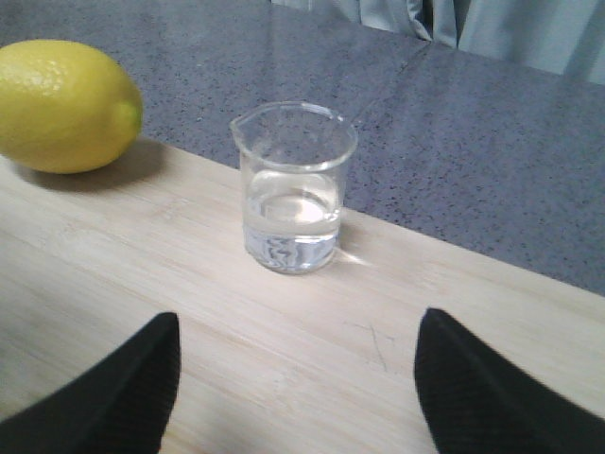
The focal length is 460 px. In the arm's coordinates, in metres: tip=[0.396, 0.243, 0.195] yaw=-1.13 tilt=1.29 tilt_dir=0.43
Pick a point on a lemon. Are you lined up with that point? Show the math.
Lemon: pixel (70, 104)
Where the gripper would land, going straight down: (303, 446)
Offset right in the image ~ -0.105 m
Offset up in the image ~ 0.125 m
Image right, in the arm's axes = (cos(yaw), sin(yaw)) = (cos(-1.13), sin(-1.13)) = (0.427, -0.904)
Image up, in the arm's axes = (-sin(yaw), cos(yaw)) = (0.904, 0.427)
Move = offset right * image right + offset up * image up = -0.105 * (0.427, -0.904) + 0.125 * (0.904, 0.427) = (0.068, 0.148) m
Target = tip + move = (0.396, 0.243) + (0.068, 0.148) = (0.464, 0.391) m
Distance to move = sqrt(0.068**2 + 0.148**2) = 0.163 m
Lined up (within 0.02 m)? 0.163 >= 0.02, so no
